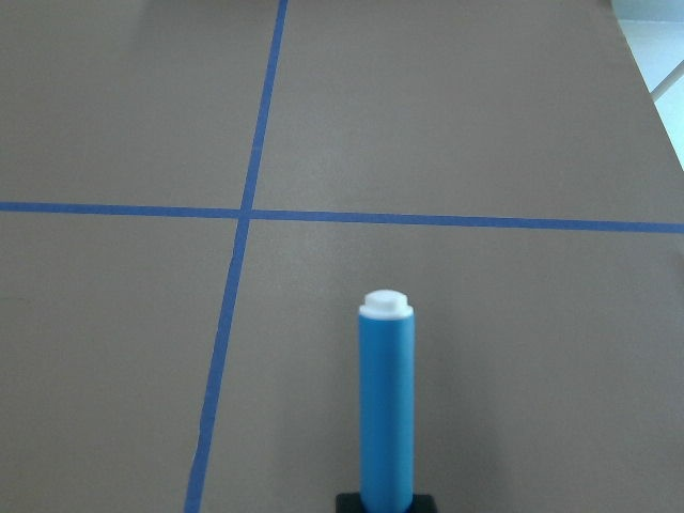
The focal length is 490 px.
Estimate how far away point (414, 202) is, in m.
0.438
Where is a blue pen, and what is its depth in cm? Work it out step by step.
Pixel: (386, 315)
Opposite edges: (360, 401), (413, 401)
Size in pixels = 413 - 360 = 53 px
Actual size ~ 1.8 cm
Distance from the camera = focal length * actual size / size in pixels = 490 * 1.8 / 53 = 16.6 cm
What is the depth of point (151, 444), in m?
0.330
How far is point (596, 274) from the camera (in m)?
0.401
